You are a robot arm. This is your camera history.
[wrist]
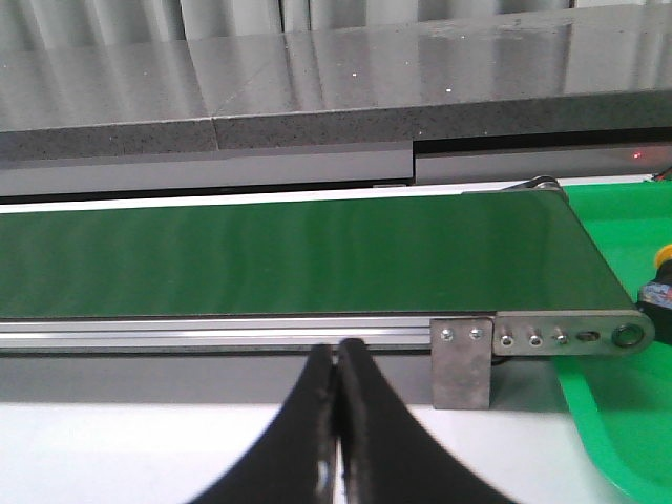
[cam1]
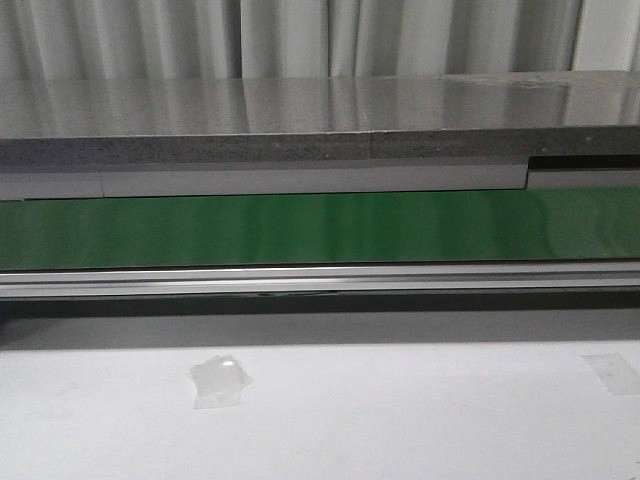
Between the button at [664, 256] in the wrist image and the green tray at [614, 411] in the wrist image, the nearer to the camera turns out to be the green tray.
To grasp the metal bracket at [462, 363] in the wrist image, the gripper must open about 0.033 metres.
